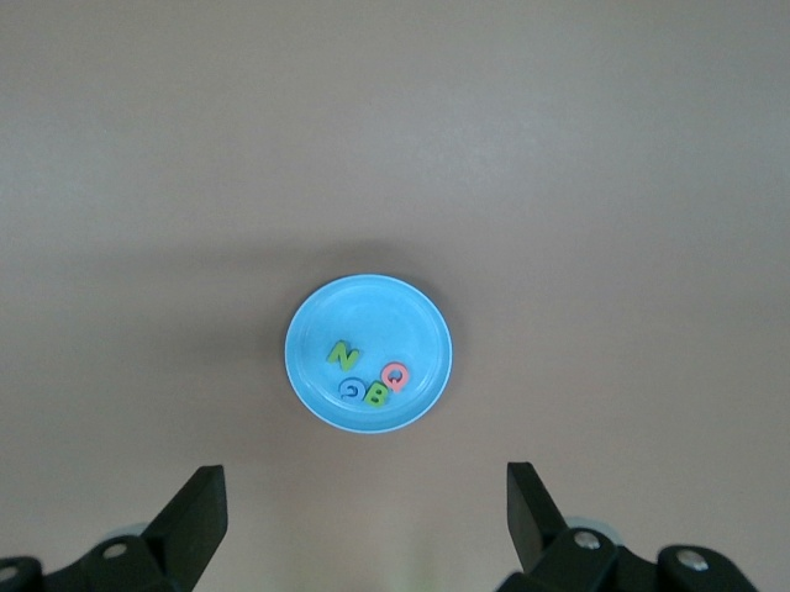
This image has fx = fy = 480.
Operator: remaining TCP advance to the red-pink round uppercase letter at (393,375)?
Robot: 0.419 m or so.
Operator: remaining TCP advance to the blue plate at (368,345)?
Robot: 0.419 m or so.
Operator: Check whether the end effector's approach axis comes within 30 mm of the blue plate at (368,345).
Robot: no
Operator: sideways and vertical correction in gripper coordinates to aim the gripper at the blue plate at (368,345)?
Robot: The alignment correction needed for the blue plate at (368,345) in the tool frame is 0.021 m to the left and 0.048 m down.
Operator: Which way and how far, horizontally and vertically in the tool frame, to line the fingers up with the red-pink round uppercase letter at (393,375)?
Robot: It's 0.009 m to the right and 0.085 m down in the gripper's frame.
